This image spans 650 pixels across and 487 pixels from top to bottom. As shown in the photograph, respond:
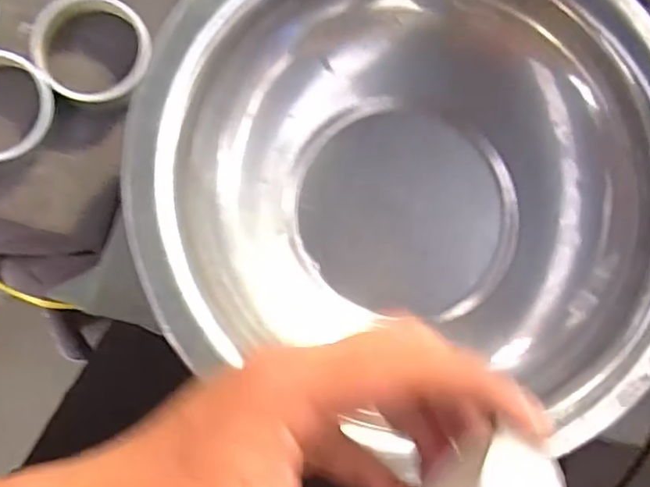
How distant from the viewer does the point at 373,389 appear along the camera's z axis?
188 mm

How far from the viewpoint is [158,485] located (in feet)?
0.59

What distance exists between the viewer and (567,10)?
0.37 m

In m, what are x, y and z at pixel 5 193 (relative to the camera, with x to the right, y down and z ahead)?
(-0.187, -0.027, 0.364)

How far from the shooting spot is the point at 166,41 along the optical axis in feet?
1.10

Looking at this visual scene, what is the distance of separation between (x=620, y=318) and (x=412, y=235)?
0.426ft

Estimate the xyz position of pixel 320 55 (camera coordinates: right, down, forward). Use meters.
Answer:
(-0.003, -0.098, 0.347)

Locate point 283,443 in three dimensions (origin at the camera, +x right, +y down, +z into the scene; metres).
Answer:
(-0.013, 0.062, 0.184)

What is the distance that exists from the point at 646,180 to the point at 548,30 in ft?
0.33

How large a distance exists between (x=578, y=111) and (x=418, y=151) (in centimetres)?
9.4

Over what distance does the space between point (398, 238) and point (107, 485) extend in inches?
10.22

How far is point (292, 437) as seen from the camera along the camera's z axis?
18.5 centimetres

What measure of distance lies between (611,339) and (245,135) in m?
0.23

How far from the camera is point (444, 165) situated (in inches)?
16.02

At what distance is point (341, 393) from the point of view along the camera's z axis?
0.617 feet

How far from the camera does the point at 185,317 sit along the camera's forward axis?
30.9 cm

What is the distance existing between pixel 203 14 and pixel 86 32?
9.8 centimetres

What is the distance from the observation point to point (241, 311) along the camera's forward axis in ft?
1.06
